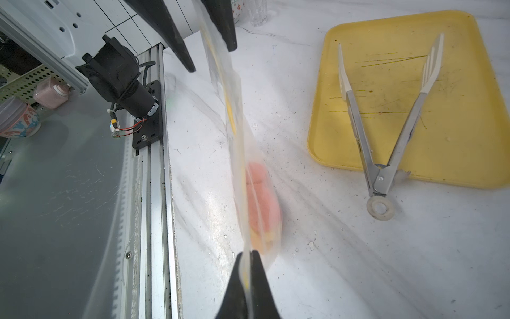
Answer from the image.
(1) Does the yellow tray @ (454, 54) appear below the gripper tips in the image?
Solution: No.
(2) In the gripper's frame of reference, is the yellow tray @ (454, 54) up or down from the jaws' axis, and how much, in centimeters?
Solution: 9.9 cm up.
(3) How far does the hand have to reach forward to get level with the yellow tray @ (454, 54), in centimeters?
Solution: 25.4 cm forward.
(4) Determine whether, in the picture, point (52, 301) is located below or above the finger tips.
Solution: Below.
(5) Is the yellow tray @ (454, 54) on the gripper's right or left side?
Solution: Right.
